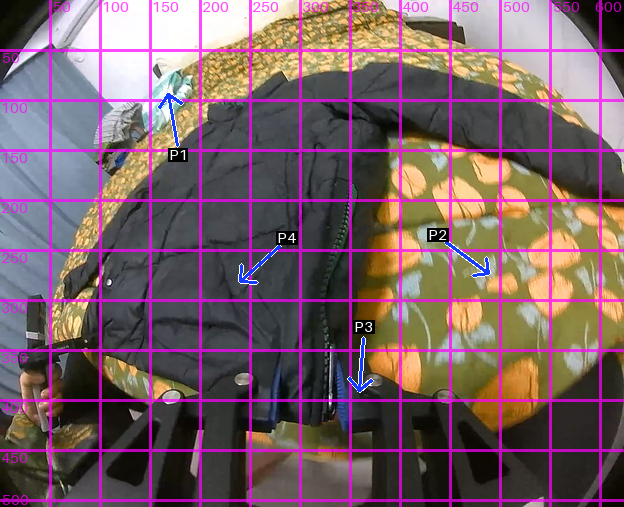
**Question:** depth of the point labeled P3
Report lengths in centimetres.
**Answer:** Roughly 7.3 cm

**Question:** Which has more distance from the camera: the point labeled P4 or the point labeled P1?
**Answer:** The point labeled P1

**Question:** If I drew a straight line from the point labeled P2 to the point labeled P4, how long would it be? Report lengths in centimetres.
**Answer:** Roughly 18.7 cm

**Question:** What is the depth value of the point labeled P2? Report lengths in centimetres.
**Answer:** Roughly 14.2 cm

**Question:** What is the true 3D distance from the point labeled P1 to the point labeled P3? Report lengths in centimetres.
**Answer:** Roughly 188.4 cm

